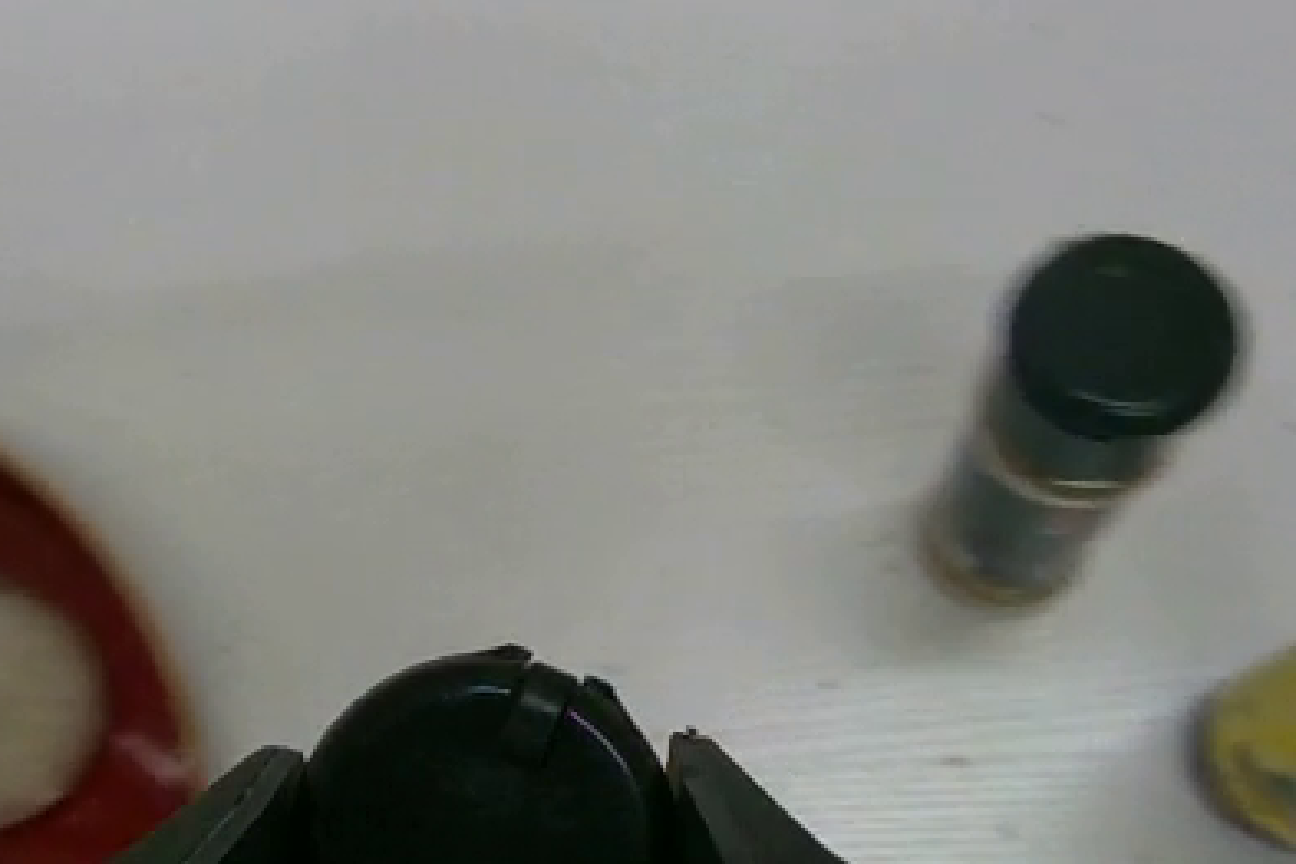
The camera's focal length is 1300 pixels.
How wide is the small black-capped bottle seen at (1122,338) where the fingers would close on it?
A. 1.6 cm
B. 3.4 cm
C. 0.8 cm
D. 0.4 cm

B

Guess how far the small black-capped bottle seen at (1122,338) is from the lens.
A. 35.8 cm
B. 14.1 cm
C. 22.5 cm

C

